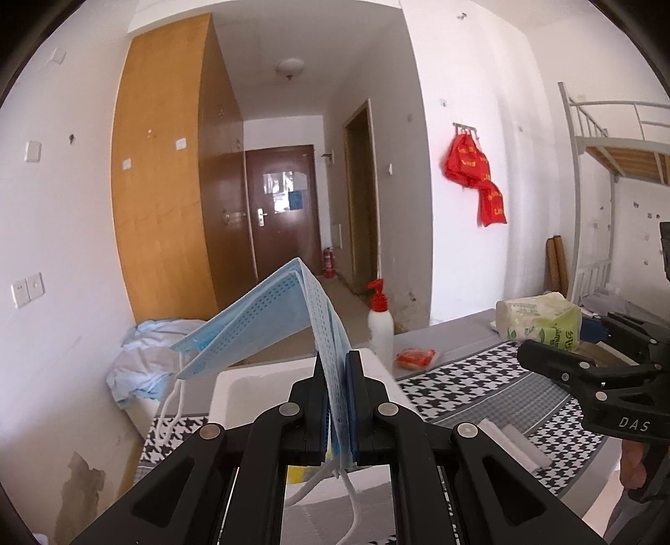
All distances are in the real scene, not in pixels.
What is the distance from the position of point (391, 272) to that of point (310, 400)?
201.4 cm

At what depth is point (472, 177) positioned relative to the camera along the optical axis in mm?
1225

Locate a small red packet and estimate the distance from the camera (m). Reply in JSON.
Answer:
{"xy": [415, 359], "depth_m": 0.491}

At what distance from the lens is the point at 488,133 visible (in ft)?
4.173

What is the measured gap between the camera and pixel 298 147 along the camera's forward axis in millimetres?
3360

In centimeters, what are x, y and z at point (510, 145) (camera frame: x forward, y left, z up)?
(133.8, -126.9, 106.3)

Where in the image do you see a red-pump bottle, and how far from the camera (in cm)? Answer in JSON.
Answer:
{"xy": [379, 321], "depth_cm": 41.8}

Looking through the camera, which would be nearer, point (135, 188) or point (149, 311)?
point (135, 188)

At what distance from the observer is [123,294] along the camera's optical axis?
110.3 cm

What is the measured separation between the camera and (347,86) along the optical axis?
6.907ft

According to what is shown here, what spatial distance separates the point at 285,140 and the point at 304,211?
3.747ft

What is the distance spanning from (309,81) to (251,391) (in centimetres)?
302.6

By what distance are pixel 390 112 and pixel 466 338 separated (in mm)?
1692

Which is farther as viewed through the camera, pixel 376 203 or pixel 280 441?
pixel 376 203

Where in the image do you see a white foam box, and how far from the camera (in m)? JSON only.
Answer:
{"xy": [235, 388], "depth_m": 0.239}

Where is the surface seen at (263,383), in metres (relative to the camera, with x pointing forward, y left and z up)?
(0.257, 0.078, -0.098)

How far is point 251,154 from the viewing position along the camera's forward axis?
322.5 cm

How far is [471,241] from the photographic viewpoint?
57.92 inches

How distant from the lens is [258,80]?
6.258 feet

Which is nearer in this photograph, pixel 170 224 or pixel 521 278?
pixel 170 224
